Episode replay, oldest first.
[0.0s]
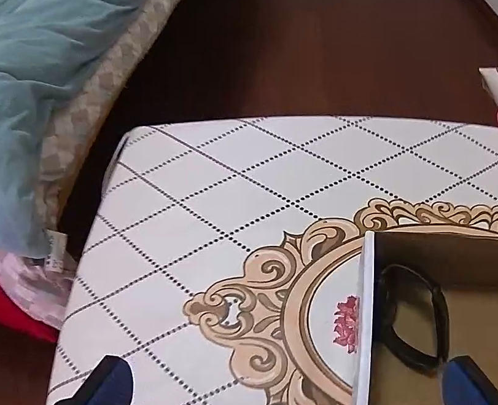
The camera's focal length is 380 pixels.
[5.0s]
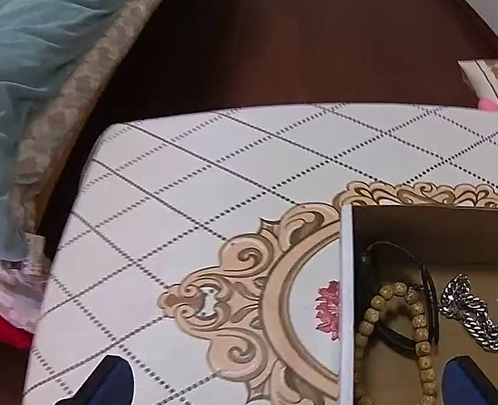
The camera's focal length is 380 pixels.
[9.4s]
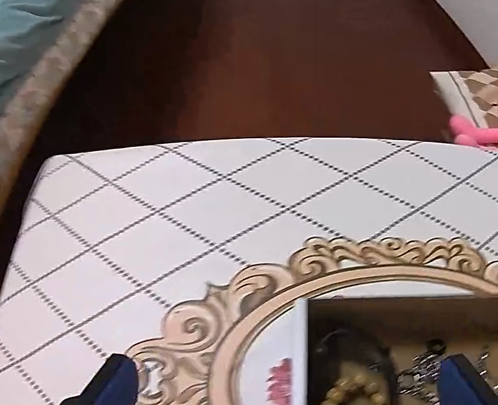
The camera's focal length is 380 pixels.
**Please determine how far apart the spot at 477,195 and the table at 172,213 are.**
0.265 meters

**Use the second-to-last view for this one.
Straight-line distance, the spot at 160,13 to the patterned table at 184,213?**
1.740 meters

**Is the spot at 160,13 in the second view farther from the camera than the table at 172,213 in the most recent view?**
yes

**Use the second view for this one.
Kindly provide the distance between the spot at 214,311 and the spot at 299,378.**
0.077 meters

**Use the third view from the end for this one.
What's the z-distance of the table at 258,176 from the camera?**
0.352 meters

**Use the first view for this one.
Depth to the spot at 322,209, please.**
0.318 meters

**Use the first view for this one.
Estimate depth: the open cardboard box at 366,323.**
0.187 meters

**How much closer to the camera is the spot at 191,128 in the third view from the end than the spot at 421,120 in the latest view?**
0.601 meters

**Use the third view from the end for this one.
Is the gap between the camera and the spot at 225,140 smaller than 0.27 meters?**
no

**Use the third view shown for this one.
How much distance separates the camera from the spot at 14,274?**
0.282 meters

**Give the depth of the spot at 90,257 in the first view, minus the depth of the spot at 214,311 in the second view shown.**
0.071 meters

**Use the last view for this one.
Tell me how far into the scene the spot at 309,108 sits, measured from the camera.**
1.054 meters

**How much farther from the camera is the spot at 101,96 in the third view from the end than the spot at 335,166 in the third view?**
0.226 meters

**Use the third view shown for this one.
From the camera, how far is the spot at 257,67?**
1.190 meters

